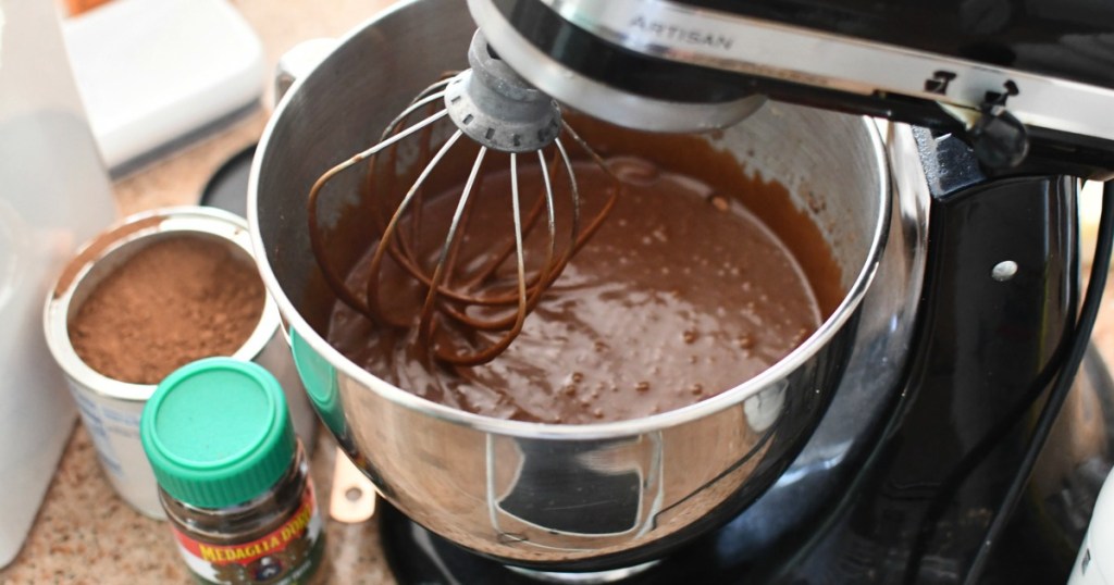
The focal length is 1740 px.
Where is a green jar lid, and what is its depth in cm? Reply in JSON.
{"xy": [218, 433], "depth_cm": 59.9}
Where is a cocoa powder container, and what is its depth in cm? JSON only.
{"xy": [155, 323], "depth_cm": 67.1}
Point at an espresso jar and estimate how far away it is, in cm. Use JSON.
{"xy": [233, 474], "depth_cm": 58.7}
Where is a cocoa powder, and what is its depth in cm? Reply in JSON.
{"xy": [168, 311], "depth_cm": 67.5}
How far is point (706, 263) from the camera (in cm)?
69.7
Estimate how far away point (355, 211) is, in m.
0.68
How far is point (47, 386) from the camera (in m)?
0.67
